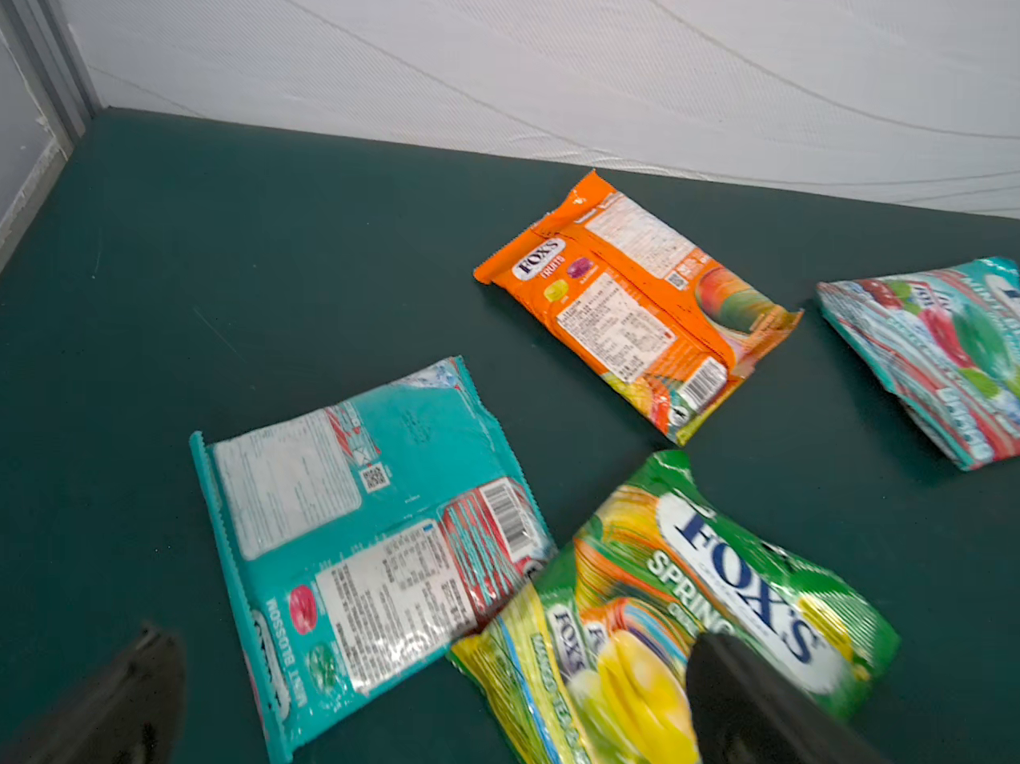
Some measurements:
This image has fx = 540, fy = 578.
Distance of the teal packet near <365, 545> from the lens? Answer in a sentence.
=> The z-distance from the camera to the teal packet near <365, 545> is 24.5 cm.
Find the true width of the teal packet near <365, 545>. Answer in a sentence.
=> The width across the teal packet near <365, 545> works out to 14.6 cm.
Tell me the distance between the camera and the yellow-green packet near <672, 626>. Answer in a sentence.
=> The yellow-green packet near <672, 626> lies at roughly 23.9 cm from the camera.
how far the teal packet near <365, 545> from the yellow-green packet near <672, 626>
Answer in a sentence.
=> Between the teal packet near <365, 545> and the yellow-green packet near <672, 626>, the distance is 14.1 cm.
